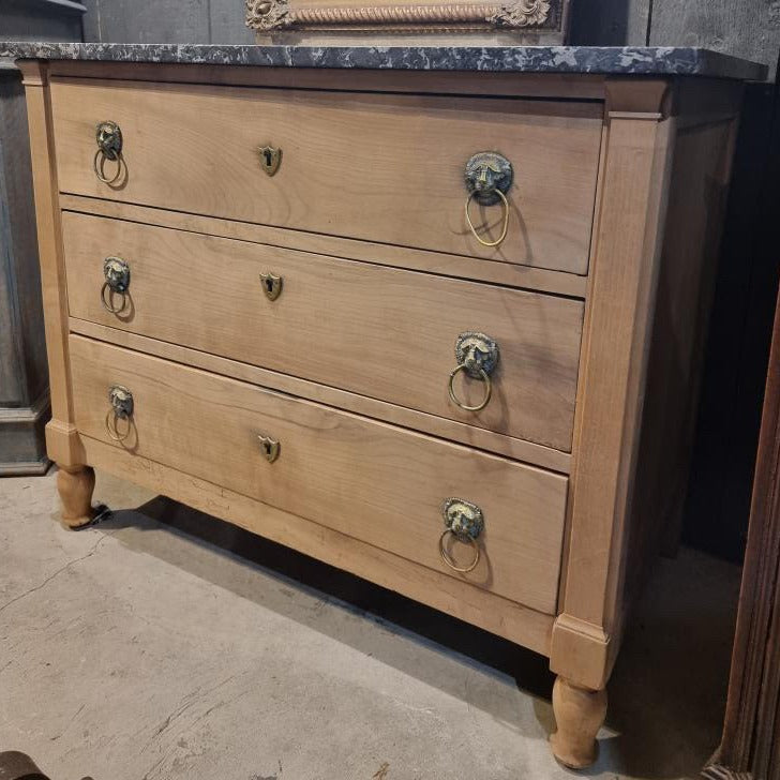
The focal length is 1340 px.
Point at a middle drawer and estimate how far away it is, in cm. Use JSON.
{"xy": [338, 324], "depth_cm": 220.1}
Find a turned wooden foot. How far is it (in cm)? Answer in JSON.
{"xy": [576, 723], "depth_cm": 213.0}
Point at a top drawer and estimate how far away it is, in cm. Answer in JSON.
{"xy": [343, 161], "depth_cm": 210.9}
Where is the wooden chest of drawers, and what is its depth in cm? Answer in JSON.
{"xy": [390, 324], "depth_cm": 213.7}
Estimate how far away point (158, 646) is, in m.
2.42
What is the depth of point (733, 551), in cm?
272.8
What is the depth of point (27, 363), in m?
3.03
